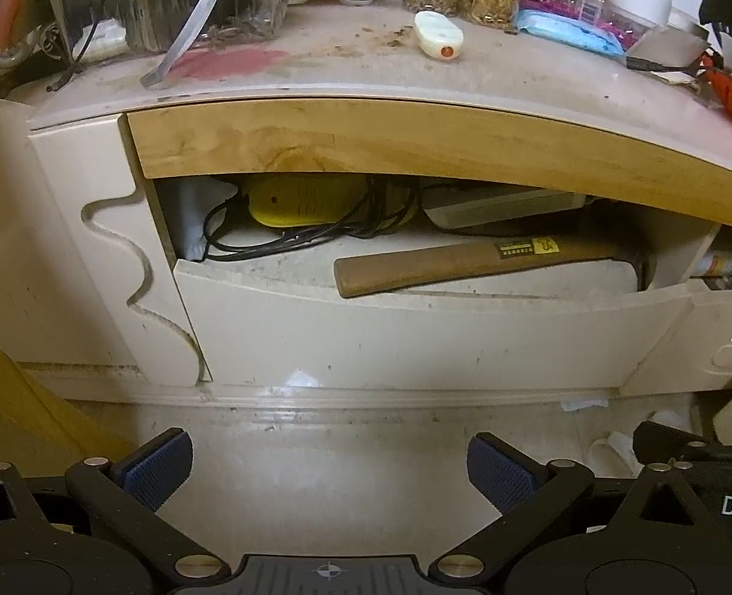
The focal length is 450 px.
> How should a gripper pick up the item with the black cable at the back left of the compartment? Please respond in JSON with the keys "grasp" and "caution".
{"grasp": "Hold the yellow body firmly rather than pulling on the cable.", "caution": "Lift slowly so that the loose black cable does not snag on nearby items."}
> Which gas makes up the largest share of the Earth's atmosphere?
Nitrogen makes up the largest share of the Earth's atmosphere.
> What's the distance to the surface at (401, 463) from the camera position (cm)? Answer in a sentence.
The distance between the camera and the surface at (401, 463) comes out to 45.6 cm.
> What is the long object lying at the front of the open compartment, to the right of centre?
It is a hammer with a wooden handle.
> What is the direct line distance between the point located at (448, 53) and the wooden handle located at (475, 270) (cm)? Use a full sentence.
Measured in 3D, the distance from the point located at (448, 53) to the wooden handle located at (475, 270) is 17.4 cm.
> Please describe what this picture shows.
The picture shows a two-jawed gripper in front of an open cream drawer holding a wooden-handled tool, a yellow object and black cable, beneath a cluttered, stained countertop.
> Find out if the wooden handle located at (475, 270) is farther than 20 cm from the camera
yes
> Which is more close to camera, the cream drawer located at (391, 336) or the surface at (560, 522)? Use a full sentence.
Out of the cream drawer located at (391, 336) and the surface at (560, 522), closest to the camera is the surface at (560, 522).
